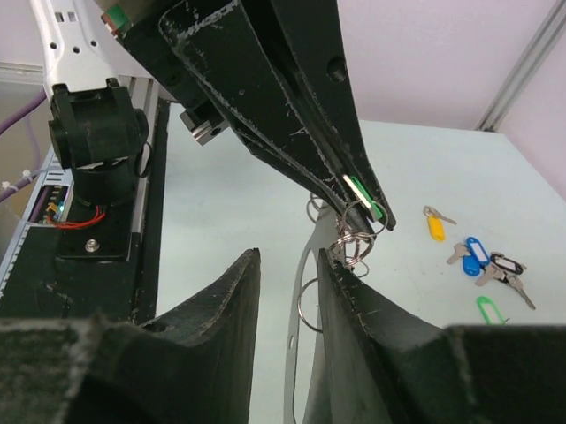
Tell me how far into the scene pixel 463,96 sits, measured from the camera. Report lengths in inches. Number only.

32

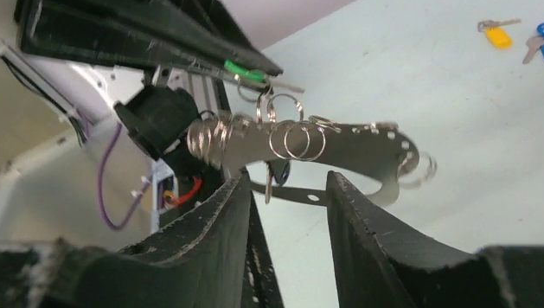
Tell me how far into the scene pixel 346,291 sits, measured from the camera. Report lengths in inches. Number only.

4

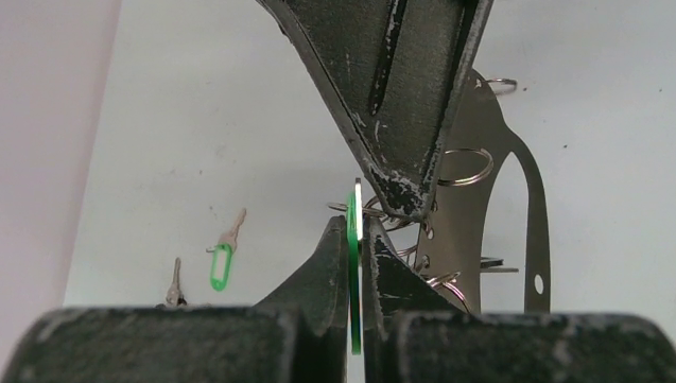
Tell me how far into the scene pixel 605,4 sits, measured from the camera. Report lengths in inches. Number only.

12

